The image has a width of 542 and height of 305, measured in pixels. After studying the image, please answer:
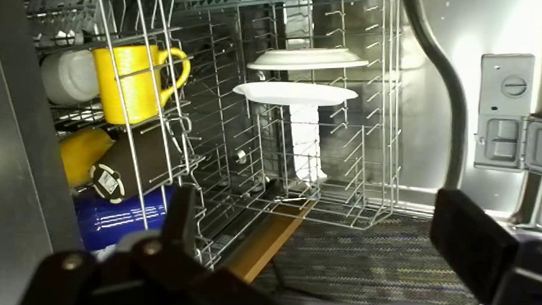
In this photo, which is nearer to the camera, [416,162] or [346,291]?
[416,162]

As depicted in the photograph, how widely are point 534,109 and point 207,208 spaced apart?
0.684 metres

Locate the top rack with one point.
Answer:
[184,121]

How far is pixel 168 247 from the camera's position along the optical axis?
0.369 feet

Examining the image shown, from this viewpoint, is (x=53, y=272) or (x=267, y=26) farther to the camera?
(x=267, y=26)

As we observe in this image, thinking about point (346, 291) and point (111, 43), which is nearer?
point (111, 43)

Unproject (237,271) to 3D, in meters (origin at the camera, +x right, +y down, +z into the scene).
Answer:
(-0.069, 0.242, 0.884)

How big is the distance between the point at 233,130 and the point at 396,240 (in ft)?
1.654

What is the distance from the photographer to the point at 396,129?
902 mm

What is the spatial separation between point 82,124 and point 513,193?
0.784 meters

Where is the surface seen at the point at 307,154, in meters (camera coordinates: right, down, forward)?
(0.083, 0.005, 1.013)

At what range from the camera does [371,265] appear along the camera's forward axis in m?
1.208

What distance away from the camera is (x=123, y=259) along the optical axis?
11.2 centimetres

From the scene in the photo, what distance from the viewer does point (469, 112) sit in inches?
33.06

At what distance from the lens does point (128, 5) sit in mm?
567

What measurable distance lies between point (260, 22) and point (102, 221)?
1.833 feet

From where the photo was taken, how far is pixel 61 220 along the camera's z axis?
1.457 ft

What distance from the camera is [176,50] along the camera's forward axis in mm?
588

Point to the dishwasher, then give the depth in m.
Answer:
(502, 19), 0.769 m
